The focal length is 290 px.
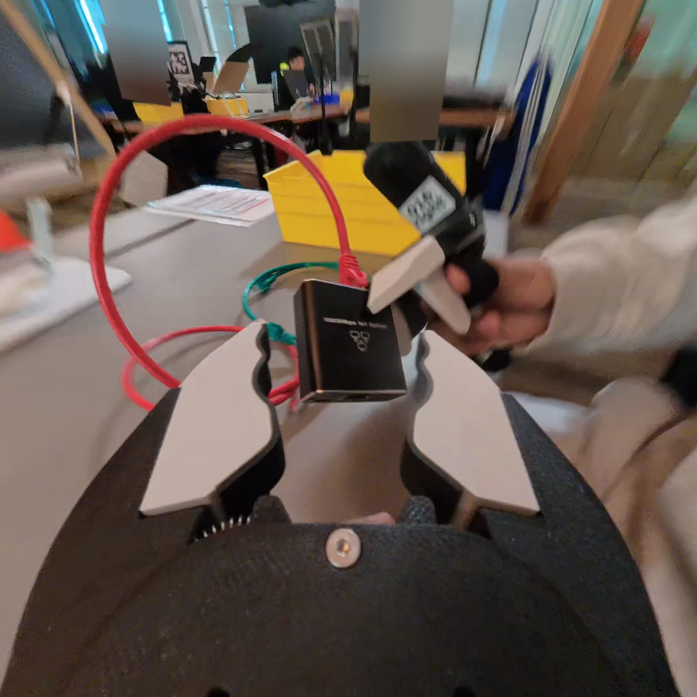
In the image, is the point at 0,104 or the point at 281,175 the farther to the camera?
the point at 281,175

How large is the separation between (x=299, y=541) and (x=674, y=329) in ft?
1.135

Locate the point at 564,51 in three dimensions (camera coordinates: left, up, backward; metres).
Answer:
(-3.169, 4.350, -4.287)

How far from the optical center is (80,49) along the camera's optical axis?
444.6 cm

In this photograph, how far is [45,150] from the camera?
11.79 inches

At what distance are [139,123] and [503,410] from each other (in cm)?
288.1

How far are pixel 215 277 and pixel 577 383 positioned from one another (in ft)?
4.345

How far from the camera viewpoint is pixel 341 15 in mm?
1716

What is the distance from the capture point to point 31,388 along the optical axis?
0.263 m

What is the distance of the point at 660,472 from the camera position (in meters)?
0.236

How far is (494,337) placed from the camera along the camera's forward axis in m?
0.221

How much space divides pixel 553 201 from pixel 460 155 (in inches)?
93.62

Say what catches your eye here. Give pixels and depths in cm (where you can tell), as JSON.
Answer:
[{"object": "green cord", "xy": [264, 286]}, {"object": "yellow bin", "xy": [309, 211], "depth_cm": 44.9}]

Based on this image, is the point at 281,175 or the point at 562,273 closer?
the point at 562,273

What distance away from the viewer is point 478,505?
0.061 m

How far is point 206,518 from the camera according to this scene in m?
0.060

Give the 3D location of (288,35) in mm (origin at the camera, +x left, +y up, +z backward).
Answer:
(955, 4977, -4648)

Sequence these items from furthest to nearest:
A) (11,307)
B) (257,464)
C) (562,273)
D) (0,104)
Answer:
(11,307) > (0,104) > (562,273) > (257,464)
